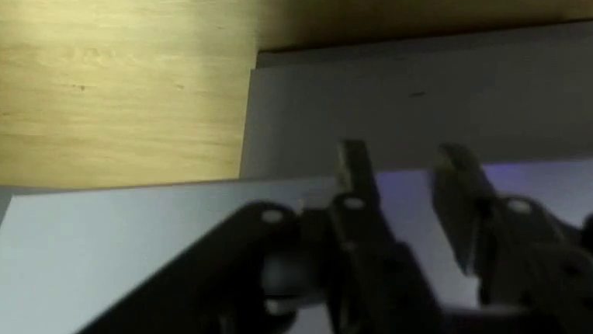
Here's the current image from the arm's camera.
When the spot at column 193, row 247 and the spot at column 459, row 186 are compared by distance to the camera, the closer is the spot at column 193, row 247.
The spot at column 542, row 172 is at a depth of 6.9 inches.
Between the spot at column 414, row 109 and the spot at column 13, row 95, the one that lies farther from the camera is the spot at column 13, row 95.
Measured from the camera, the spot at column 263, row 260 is 4.3 inches away.
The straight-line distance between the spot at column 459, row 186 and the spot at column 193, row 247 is 2.8 inches.
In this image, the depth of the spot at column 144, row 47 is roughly 24.1 inches.
